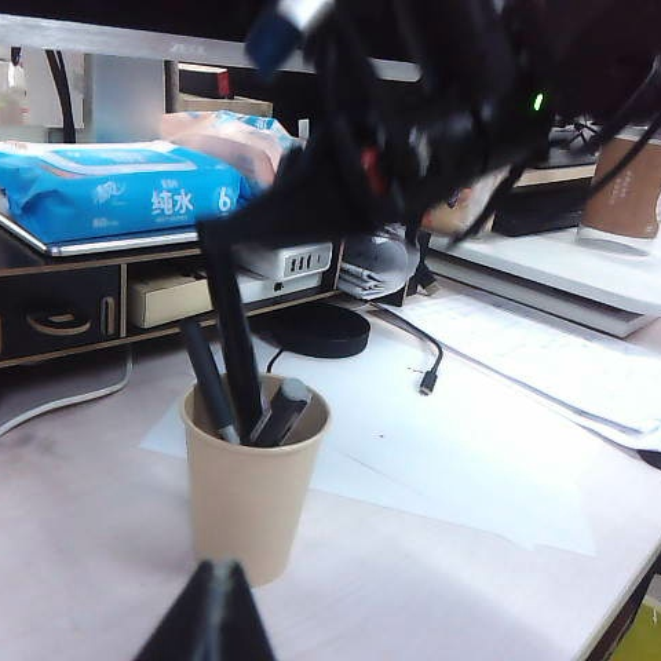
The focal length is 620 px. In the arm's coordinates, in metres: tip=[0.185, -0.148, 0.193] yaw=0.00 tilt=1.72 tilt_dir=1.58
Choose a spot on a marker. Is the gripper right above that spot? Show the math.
Marker: pixel (232, 324)
Spot straight below the gripper: below the image
Error right in the image: about -0.015 m
Error up in the image: about 0.212 m
Image right, in the arm's axes = (cos(yaw), sin(yaw)) = (cos(0.00), sin(0.00)) = (1.000, 0.000)
Image up, in the arm's axes = (-sin(yaw), cos(yaw)) = (0.000, 1.000)
Move = error right * image right + error up * image up = -0.015 * (1.000, 0.000) + 0.212 * (0.000, 1.000) = (-0.015, 0.212) m
Goal = tip + move = (0.185, -0.148) + (-0.015, 0.212) = (0.170, 0.064) m
Length of the move = sqrt((-0.015)^2 + 0.212^2) = 0.213 m
Lined up (within 0.02 m)? 0.213 >= 0.02, so no
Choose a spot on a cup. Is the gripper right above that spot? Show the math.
Cup: pixel (251, 474)
Spot straight below the gripper: below the image
Error right in the image: about 0.001 m
Error up in the image: about 0.174 m
Image right, in the arm's axes = (cos(yaw), sin(yaw)) = (cos(0.00), sin(0.00)) = (1.000, 0.000)
Image up, in the arm's axes = (-sin(yaw), cos(yaw)) = (0.000, 1.000)
Move = error right * image right + error up * image up = 0.001 * (1.000, 0.000) + 0.174 * (0.000, 1.000) = (0.001, 0.174) m
Goal = tip + move = (0.185, -0.148) + (0.001, 0.174) = (0.186, 0.026) m
Length of the move = sqrt(0.001^2 + 0.174^2) = 0.174 m
Lined up (within 0.02 m)? 0.174 >= 0.02, so no
